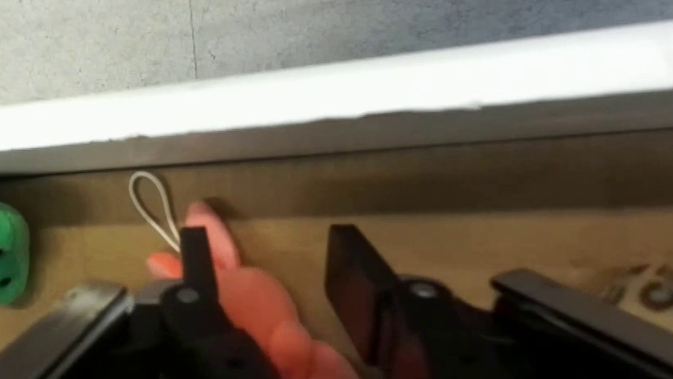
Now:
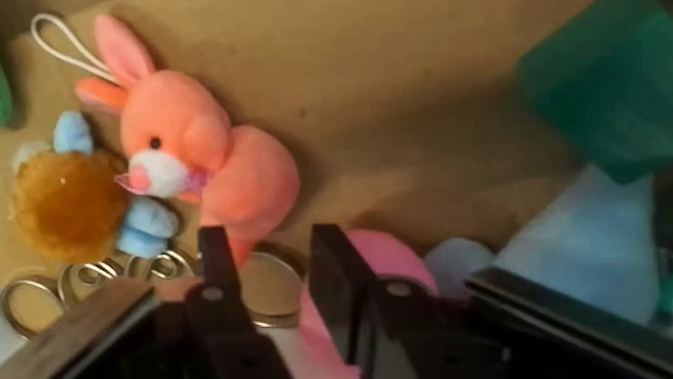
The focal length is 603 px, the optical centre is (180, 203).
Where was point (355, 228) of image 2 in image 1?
out of view
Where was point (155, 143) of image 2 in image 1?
hidden
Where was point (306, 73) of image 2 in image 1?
[320, 338]
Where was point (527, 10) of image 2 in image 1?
hidden
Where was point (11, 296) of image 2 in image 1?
out of view
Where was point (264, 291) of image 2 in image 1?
out of view
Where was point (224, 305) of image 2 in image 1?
on the gripper
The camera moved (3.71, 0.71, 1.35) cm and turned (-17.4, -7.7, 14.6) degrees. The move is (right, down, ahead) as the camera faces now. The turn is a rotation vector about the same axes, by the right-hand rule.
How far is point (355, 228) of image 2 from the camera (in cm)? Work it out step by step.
Match in image 1: out of view, so can't triangulate
Estimated depth ≈ 19.4 cm
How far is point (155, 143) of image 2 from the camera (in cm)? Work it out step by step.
Match in image 1: hidden, so can't triangulate
Estimated depth ≈ 18.9 cm
